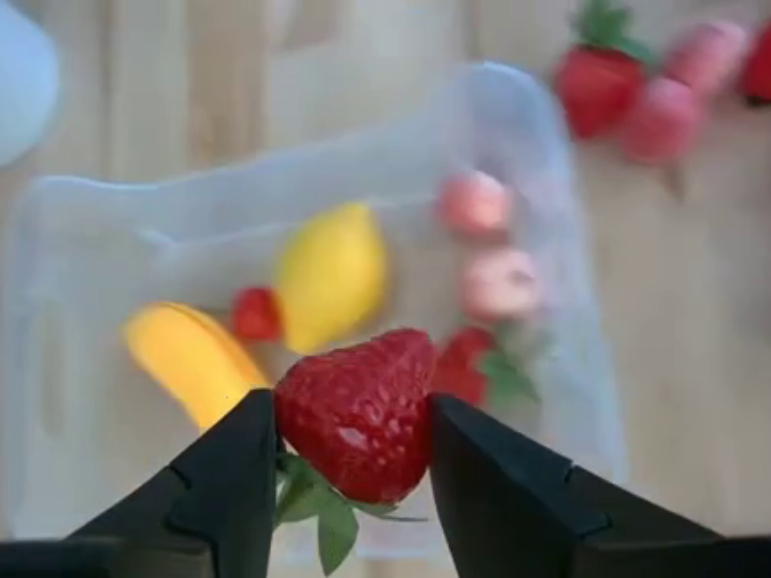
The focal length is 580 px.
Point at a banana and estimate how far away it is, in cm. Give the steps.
Position in the image: (184, 349)
Opposite edges: (162, 387), (224, 329)
Size in pixels = √((224 - 162)² + (387 - 329)²) = 85 px
Physical size ≈ 3.6 cm
Distance = focal length · physical size / size in pixels = 580 · 3.6 / 85 = 24.6 cm
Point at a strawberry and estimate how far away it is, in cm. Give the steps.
Position in the image: (600, 73)
Opposite edges: (563, 57), (640, 88)
Size in pixels = √((640 - 563)² + (88 - 57)²) = 83 px
Physical size ≈ 3.0 cm
Distance = focal length · physical size / size in pixels = 580 · 3.0 / 83 = 21.0 cm
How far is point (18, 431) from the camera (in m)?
0.301
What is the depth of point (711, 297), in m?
0.215
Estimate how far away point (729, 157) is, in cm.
21.9
